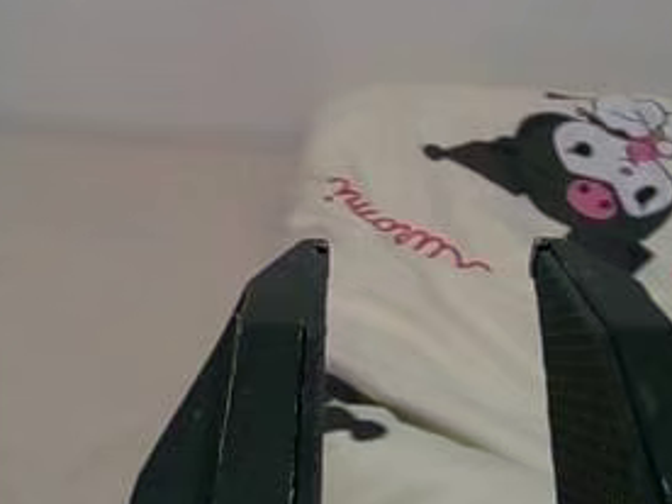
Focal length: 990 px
(1) what depth is point (356, 361) at
Report lengths in centimeters.
Solution: Approximately 63.0 cm.
(2) What's the camera's distance to point (490, 451)? Report lengths in centimeters.
Solution: Approximately 56.1 cm.
(3) From this vantage point, how far off is point (312, 198)? Report lengths in centimeters.
Solution: Approximately 81.5 cm.
(4) Say the depth of point (663, 371). Report lengths in centimeters.
Solution: Approximately 8.3 cm.
(5) Estimate how far from the lens point (315, 217) is. Report lengths in centimeters.
Solution: Approximately 79.2 cm.
(6) How far is point (6, 261) from me, looking through this camera? Report lengths in centimeters.
Solution: Approximately 83.5 cm.
